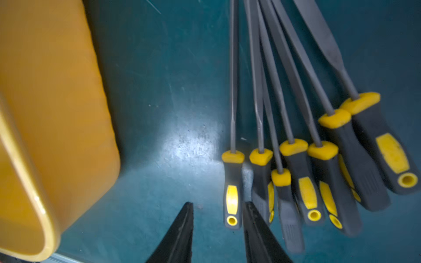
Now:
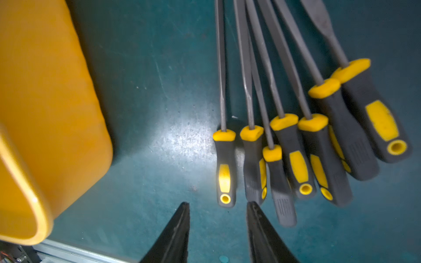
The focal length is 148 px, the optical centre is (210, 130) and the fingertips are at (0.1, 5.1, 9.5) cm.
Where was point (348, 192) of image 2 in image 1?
[357, 221]
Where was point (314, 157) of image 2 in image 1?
[323, 184]
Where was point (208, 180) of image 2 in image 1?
[214, 199]
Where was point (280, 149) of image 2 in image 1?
[289, 174]
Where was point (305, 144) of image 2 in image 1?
[314, 170]
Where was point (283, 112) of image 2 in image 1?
[292, 138]
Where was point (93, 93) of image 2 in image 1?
[106, 108]
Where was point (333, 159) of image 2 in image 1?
[343, 187]
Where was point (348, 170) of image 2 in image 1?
[358, 199]
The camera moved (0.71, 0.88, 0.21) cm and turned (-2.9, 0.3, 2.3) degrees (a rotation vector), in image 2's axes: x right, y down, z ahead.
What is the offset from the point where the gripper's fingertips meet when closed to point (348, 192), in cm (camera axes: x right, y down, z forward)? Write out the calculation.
Same point in image 1: (357, 221)
Lens distortion: small, but non-square pixels can throw off triangulation
Depth by eye ~ 9.6 cm
Right of the camera ~ 9.0 cm
Down from the camera ~ 3.8 cm
Offset = (right, down, depth) - fingertips = (9.0, 3.8, 9.6) - (0.1, 5.1, 9.5) = (8.9, -1.3, 0.1) cm
Would closing now pinch that exact spot? no
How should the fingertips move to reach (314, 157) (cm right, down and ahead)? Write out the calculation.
Same point in image 1: (323, 184)
Lens distortion: small, but non-square pixels can throw off triangulation
Depth by eye ~ 9.7 cm
Right of the camera = (x - centre x) * depth / focal length = (314 - 210) * 9.7 / 148 = 6.8 cm
Down from the camera = (y - centre y) * depth / focal length = (157 - 130) * 9.7 / 148 = 1.8 cm
Offset = (right, down, depth) - fingertips = (6.8, 1.8, 9.7) - (0.1, 5.1, 9.5) = (6.7, -3.3, 0.2) cm
Would closing now pinch that exact spot? no
